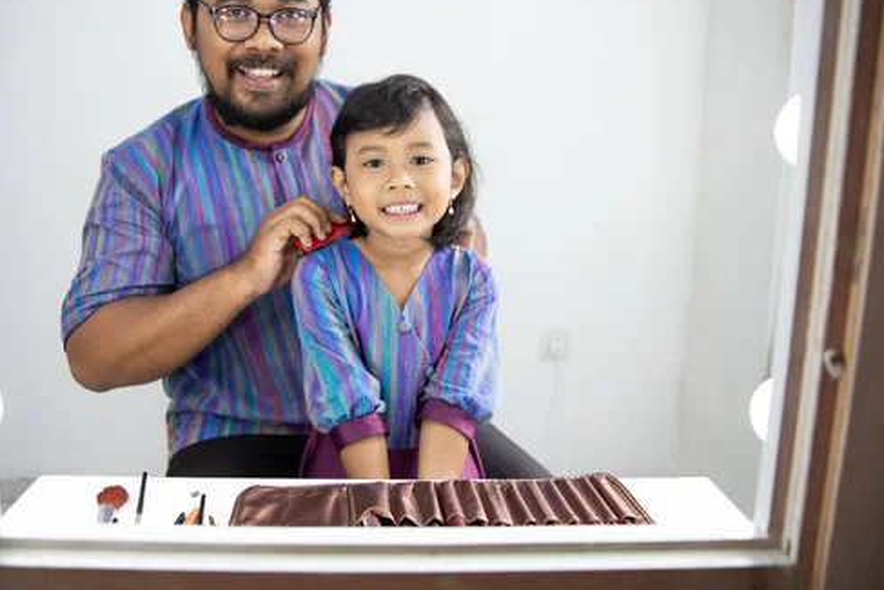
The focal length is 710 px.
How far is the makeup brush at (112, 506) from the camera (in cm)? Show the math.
Edges: (112, 485), (112, 522)
True span parallel to the image plane ≈ 4.1 cm
Span in pixels = 522 - 485 = 37 px
Distance = focal length * true span / span in pixels = 710 * 4.1 / 37 = 78.7 cm
